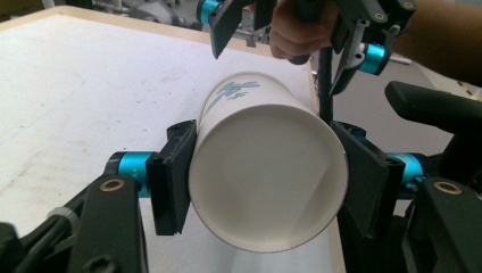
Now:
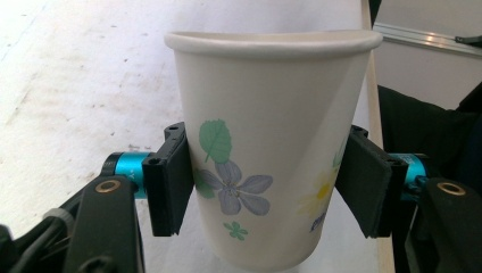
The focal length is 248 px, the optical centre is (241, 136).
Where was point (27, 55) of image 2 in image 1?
[37, 136]
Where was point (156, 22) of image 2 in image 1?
[155, 122]
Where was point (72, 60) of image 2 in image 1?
[76, 144]
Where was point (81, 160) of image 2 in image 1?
hidden
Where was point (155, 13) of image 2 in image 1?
[155, 115]
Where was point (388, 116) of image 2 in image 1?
[344, 216]
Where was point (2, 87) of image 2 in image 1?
[4, 160]
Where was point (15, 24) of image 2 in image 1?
[33, 111]
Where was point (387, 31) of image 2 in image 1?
hidden
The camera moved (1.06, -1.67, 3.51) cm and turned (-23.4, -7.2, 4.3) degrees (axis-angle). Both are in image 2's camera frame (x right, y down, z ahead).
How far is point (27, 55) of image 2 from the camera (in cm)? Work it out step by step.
Match in image 1: (37, 136)
Lens distortion: small
Corrected for the turn = (37, 136) rotated by (23.4, 7.2, -4.3) degrees = (69, 48)
Parallax in x = 69 - 27 = 42 px
Pixels from centre = 69 - 241 = -172 px
Depth = (focal length · move right - pixels from centre · move ahead) / parallax = (248 · 1.06 - (-172) · 3.51) / 42 = (262.88 - (-603.72)) / 42 = 866.6 / 42 = 20.6 cm
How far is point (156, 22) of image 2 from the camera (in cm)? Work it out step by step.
Match in image 1: (155, 122)
Lens distortion: small
Corrected for the turn = (155, 122) rotated by (23.4, 7.2, -4.3) degrees = (177, 21)
Parallax in x = 177 - 156 = 21 px
Pixels from centre = 177 - 241 = -64 px
Depth = (focal length · move right - pixels from centre · move ahead) / parallax = (248 · 1.06 - (-64) · 3.51) / 21 = (262.88 - (-224.64)) / 21 = 487.52 / 21 = 23.2 cm
